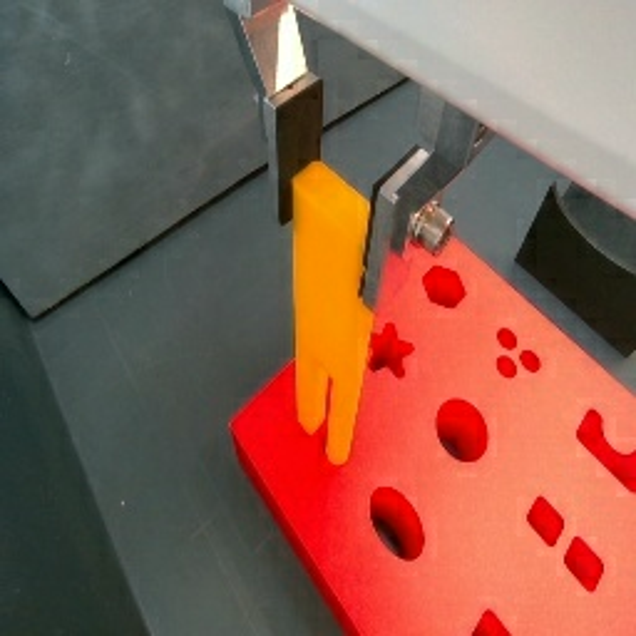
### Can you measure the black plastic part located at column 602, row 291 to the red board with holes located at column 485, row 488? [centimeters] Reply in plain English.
Straight-line distance, the black plastic part located at column 602, row 291 to the red board with holes located at column 485, row 488: 20.6 centimetres.

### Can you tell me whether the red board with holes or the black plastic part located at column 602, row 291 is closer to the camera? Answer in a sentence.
In the depth comparison of the red board with holes and the black plastic part located at column 602, row 291, the closer one is the red board with holes.

